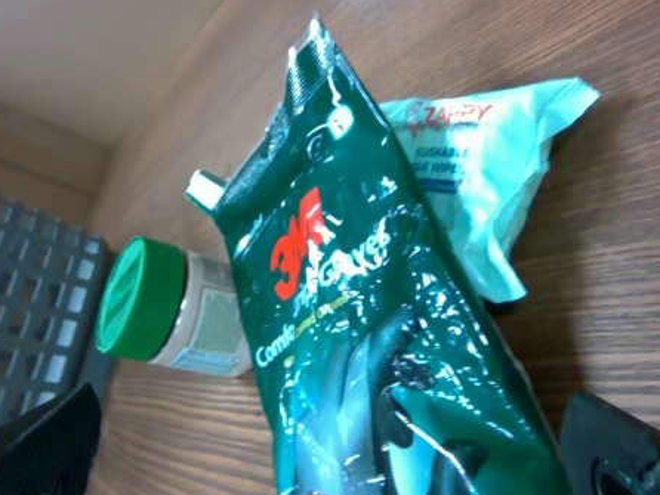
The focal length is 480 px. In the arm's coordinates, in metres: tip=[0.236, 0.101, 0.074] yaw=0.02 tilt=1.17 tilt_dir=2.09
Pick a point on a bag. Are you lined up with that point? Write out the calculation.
Bag: at (403, 410)
Spot straight below the gripper: (516, 441)
Offset right in the picture ~ -0.034 m
Offset up in the picture ~ 0.012 m
Picture right, in the arm's axes = (cos(yaw), sin(yaw)) = (cos(0.02), sin(0.02)) = (1.000, 0.020)
Picture up, in the arm's axes = (-sin(yaw), cos(yaw)) = (-0.020, 1.000)
Move = offset right * picture right + offset up * picture up = -0.034 * (1.000, 0.020) + 0.012 * (-0.020, 1.000) = (-0.034, 0.011) m
New position = tip + move = (0.236, 0.101) + (-0.034, 0.011) = (0.202, 0.112) m
Length of the move = sqrt((-0.034)**2 + 0.011**2) = 0.036 m
Lined up (within 0.02 m)? 0.036 >= 0.02, so no
